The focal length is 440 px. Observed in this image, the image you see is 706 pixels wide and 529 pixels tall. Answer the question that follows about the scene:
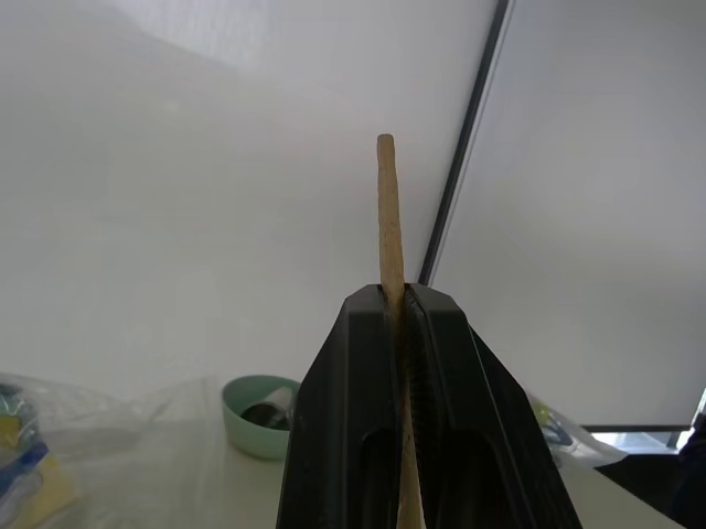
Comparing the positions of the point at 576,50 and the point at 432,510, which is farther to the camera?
the point at 576,50

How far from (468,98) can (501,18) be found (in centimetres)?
15.1

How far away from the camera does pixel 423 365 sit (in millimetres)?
70

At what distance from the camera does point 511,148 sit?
84.9cm

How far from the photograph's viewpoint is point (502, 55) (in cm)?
80.5

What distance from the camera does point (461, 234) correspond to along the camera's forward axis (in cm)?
86.6

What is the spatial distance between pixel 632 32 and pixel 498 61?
11.41 inches

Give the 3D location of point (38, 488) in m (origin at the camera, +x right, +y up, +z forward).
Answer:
(-0.244, -0.173, 0.339)

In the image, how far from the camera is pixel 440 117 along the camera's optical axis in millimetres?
796

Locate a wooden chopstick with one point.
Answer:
[386,211]

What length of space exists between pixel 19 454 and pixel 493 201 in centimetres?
80.6

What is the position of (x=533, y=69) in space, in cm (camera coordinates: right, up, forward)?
(34.6, 37.6, 82.1)

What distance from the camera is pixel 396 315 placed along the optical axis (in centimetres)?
8.7

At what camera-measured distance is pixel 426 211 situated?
825mm

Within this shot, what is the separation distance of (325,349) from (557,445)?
0.67 m

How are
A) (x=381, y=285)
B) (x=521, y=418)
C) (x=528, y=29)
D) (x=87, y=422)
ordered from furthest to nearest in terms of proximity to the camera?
(x=528, y=29) → (x=87, y=422) → (x=381, y=285) → (x=521, y=418)

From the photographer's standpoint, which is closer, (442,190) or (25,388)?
(25,388)

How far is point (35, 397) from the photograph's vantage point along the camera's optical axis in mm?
425
